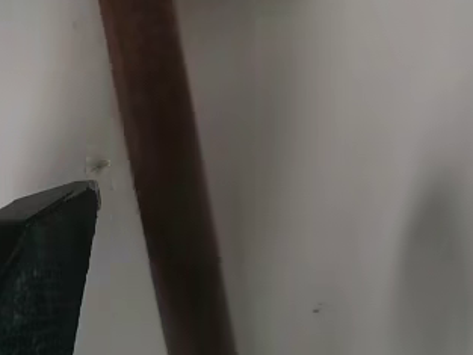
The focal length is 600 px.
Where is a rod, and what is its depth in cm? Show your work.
Pixel: (156, 233)
Edge pixels: (139, 213), (208, 201)
Span in pixels = sqrt((208 - 139)**2 + (213 - 201)**2) = 70 px
Actual span ~ 1.1 cm
Distance = focal length * actual span / span in pixels = 600 * 1.1 / 70 = 9.4 cm
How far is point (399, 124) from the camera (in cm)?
12.2
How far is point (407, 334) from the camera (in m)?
0.119
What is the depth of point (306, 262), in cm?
12.1
